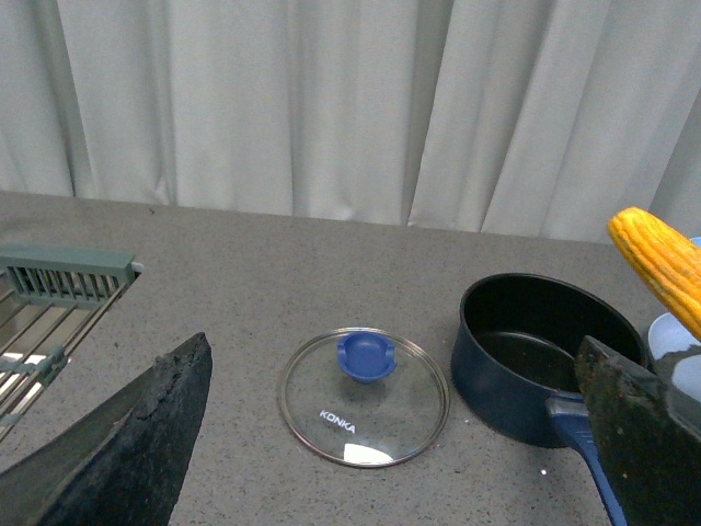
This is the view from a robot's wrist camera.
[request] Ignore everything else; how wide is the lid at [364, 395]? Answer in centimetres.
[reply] approx. 16.8 centimetres
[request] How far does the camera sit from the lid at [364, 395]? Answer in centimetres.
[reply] approx. 43.9 centimetres
